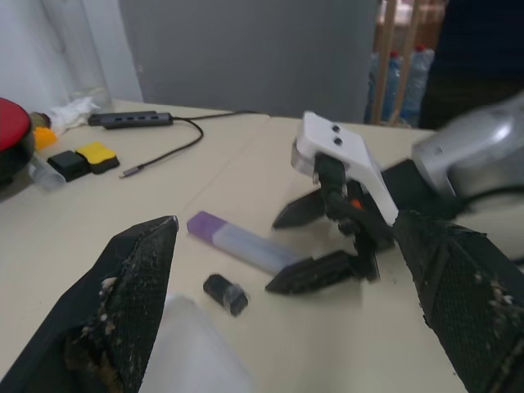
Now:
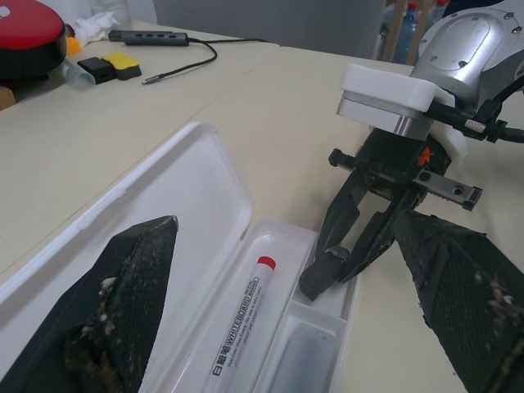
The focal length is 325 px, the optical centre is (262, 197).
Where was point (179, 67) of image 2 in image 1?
[162, 152]
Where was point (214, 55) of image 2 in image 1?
[200, 134]
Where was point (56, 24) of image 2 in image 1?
[20, 124]
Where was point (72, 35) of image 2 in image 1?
[47, 125]
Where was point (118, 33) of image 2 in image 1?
[97, 118]
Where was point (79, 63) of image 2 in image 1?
[49, 160]
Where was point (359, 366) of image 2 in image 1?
out of view
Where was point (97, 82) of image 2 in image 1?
[68, 180]
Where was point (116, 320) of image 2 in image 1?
on the gripper
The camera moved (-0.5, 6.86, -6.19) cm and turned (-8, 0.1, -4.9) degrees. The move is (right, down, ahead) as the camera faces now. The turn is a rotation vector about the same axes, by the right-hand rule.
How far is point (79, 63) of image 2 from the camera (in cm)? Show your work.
Same point in image 1: (49, 160)
Lens distortion: small
Corrected for the turn = (49, 160) rotated by (8, -0.1, 4.9) degrees = (48, 94)
Shift in x = 48 - 79 = -31 px
Pixels from centre = 48 - 262 = -214 px
Depth = (focal length × move right - pixels from centre × move ahead) / shift = (325 × (-0.5) - (-214) × (-6.19)) / (-31) = (-162.5 - 1324.66) / (-31) = -1487.16 / (-31) = 48.0 cm
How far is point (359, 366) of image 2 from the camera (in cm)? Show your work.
Same point in image 1: out of view, so can't triangulate
Estimated depth ≈ 19.1 cm
